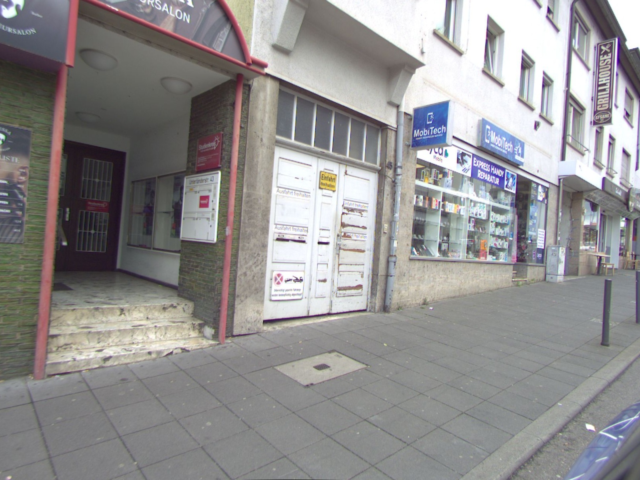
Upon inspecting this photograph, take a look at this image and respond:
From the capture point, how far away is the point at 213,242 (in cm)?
465

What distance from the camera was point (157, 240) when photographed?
6.53 metres

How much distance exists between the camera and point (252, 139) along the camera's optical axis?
480 cm

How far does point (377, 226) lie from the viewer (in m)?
6.79

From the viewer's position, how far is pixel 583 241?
15001 mm

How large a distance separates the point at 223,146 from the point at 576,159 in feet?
39.8

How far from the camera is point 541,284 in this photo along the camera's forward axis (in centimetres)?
1116

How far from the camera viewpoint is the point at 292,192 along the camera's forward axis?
5.49 metres

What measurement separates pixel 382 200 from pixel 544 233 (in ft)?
25.7

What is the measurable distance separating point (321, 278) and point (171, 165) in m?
3.01

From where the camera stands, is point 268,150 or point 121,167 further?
point 121,167

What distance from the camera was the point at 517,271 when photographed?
1158 centimetres

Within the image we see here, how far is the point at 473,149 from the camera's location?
8915 millimetres

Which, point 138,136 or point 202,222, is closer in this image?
point 202,222

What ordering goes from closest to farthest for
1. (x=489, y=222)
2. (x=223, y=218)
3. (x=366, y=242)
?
(x=223, y=218)
(x=366, y=242)
(x=489, y=222)

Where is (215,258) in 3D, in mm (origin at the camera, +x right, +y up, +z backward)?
(-1236, -204, -4588)

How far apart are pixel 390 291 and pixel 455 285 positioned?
2379 millimetres

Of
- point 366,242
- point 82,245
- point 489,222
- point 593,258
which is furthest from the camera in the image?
point 593,258

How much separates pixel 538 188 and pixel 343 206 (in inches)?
316

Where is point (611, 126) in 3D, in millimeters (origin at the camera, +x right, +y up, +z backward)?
(11954, 4508, -17155)

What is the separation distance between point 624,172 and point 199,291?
21.2 meters

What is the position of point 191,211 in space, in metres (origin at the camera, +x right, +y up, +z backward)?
(-1.70, 0.36, -5.11)
